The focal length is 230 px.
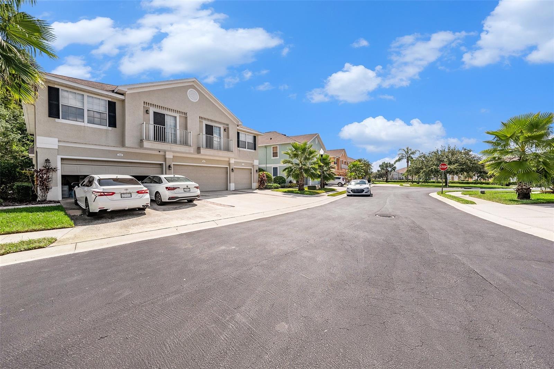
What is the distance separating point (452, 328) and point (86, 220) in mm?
10368

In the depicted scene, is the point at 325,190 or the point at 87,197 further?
the point at 325,190

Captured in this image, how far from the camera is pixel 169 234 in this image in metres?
6.79

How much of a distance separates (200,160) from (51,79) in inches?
365

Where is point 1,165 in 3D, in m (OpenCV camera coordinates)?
(-15.18, -1.05, 12.86)

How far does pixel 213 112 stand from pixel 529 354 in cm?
1955

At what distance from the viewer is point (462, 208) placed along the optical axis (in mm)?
12508

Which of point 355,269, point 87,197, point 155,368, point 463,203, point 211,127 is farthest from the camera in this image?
point 211,127

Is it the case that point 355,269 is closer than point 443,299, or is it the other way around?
point 443,299

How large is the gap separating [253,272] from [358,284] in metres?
1.74

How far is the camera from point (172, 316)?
9.27ft

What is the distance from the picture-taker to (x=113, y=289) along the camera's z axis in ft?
11.4

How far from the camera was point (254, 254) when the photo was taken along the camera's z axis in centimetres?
502

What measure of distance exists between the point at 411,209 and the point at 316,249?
9021mm

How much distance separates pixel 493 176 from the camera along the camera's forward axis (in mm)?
15750

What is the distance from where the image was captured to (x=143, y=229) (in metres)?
7.25

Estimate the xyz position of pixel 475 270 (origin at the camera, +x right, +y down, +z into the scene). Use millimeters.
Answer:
(3534, 1531, 4160)

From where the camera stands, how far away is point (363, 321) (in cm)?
269

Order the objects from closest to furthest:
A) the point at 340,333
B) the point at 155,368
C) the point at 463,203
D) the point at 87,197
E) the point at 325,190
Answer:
1. the point at 155,368
2. the point at 340,333
3. the point at 87,197
4. the point at 463,203
5. the point at 325,190

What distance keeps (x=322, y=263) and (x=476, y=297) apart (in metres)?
2.28

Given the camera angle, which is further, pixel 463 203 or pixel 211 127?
pixel 211 127

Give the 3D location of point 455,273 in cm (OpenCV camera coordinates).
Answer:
(308, 154, 402)

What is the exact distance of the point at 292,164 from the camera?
72.7 feet
